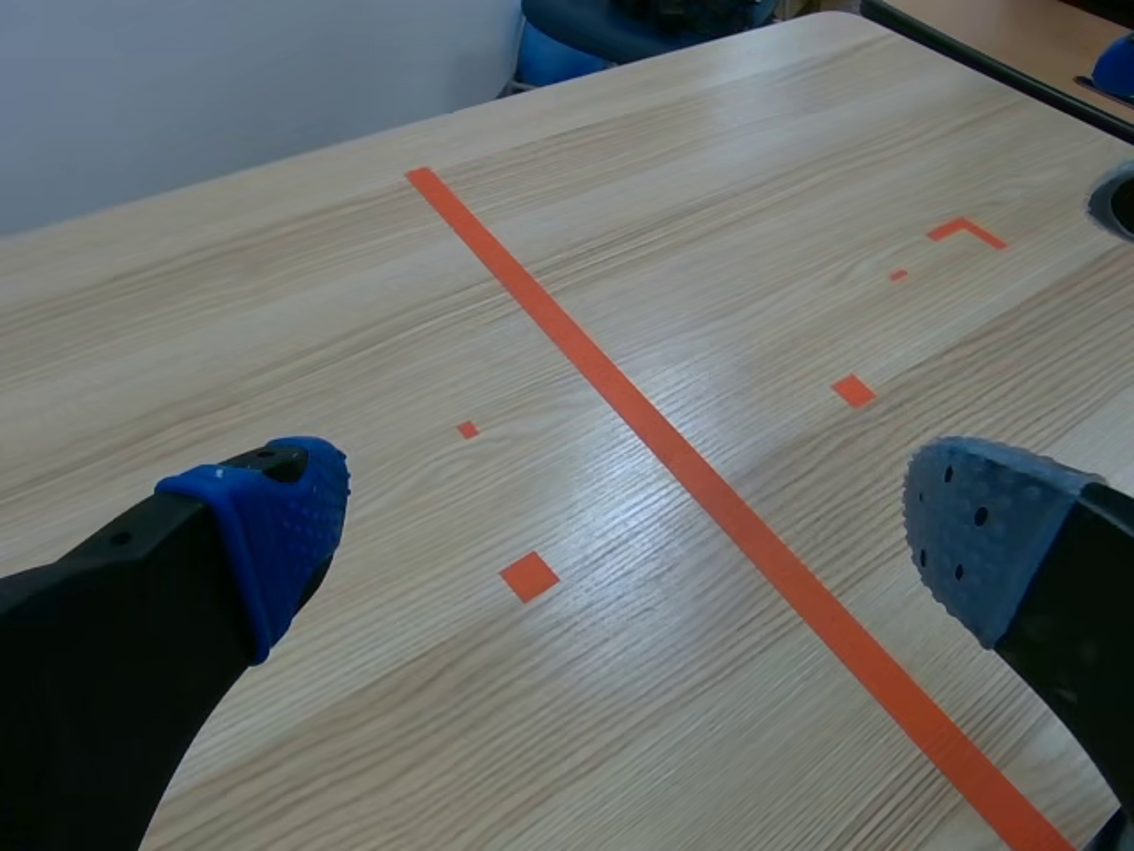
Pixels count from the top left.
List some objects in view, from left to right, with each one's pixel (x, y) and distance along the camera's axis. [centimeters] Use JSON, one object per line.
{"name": "blue object", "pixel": [277, 536], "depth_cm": 9.6}
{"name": "orange tape square", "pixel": [528, 577], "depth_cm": 31.8}
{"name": "blue object", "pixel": [543, 61], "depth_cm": 156.9}
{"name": "orange tape square", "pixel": [851, 389], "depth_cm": 39.9}
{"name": "orange tape strip", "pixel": [955, 226], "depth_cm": 50.4}
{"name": "orange tape strip", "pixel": [1007, 811], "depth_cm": 26.5}

